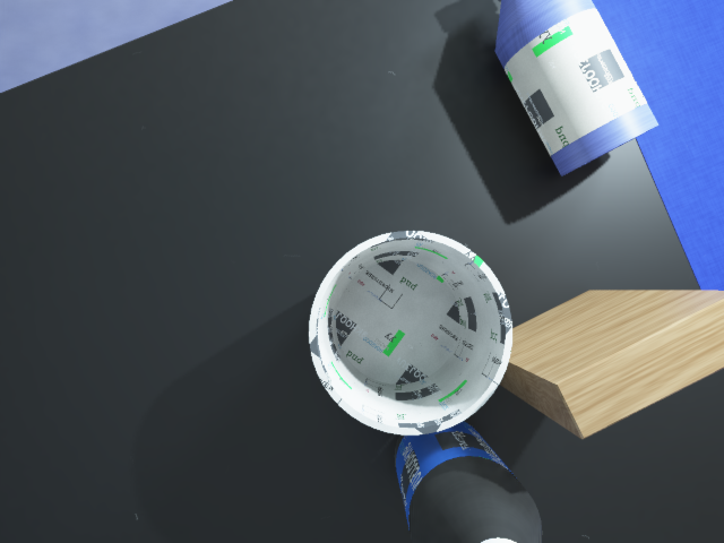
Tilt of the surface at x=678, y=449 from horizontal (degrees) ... 0°
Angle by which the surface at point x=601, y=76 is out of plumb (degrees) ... 88°
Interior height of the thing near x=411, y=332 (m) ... 0.090 meters
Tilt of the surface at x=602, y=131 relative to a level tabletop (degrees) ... 24°
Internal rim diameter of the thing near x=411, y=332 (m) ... 0.098 meters
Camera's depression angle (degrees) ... 88°
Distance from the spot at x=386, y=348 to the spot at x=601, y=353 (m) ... 0.162 meters
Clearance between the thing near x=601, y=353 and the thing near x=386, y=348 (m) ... 0.004 meters
